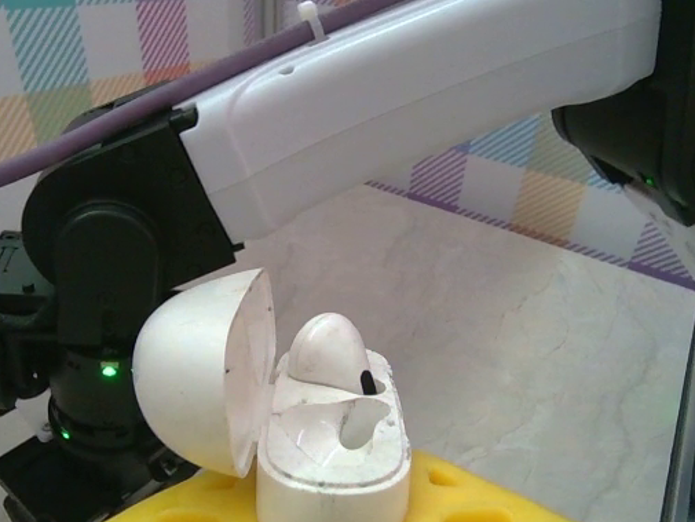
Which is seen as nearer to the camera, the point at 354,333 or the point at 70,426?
the point at 354,333

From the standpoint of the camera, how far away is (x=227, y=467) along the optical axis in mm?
66

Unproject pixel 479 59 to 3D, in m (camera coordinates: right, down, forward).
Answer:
(0.048, -0.072, 0.199)

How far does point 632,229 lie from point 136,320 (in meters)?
0.735

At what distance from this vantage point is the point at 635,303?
0.648 m

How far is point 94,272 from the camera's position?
0.584 ft

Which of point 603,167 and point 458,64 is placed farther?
point 603,167

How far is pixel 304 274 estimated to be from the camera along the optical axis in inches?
25.23

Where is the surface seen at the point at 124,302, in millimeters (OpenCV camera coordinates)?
(-78, 15, 186)

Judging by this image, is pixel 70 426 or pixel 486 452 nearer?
pixel 70 426

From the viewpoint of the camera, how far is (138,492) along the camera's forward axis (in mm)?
276

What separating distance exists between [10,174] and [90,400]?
100 millimetres

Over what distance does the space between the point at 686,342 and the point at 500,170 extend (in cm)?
35.3

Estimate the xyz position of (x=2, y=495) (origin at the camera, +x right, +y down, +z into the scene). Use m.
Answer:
(-0.242, 0.164, 0.358)

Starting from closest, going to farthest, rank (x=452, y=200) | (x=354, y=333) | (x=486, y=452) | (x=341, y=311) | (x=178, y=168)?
1. (x=354, y=333)
2. (x=178, y=168)
3. (x=486, y=452)
4. (x=341, y=311)
5. (x=452, y=200)

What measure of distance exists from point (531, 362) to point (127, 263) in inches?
17.76

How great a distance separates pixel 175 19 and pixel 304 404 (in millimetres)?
830

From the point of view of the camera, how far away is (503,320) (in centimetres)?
59.5

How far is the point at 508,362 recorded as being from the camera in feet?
1.749

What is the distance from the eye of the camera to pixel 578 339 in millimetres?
576

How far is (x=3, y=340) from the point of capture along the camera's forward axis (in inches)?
8.18

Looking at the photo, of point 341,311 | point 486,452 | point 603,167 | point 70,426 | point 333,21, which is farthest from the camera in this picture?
point 341,311

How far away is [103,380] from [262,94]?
133mm
